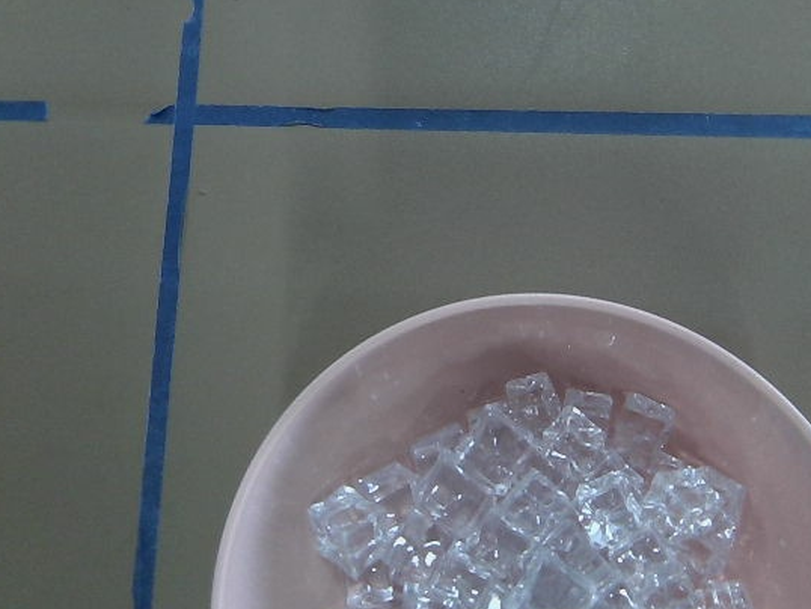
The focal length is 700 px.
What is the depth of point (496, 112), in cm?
32.2
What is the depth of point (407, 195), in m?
0.324
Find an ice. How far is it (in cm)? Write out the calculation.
Pixel: (532, 397)
Opposite edges: (526, 377), (540, 431)
Apparent span = √((540 - 526)² + (431 - 377)²) = 56 px
Actual span ≈ 2.3 cm
Depth = focal length · actual span / apparent span = 700 · 2.3 / 56 = 28.7 cm
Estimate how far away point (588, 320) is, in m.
0.222
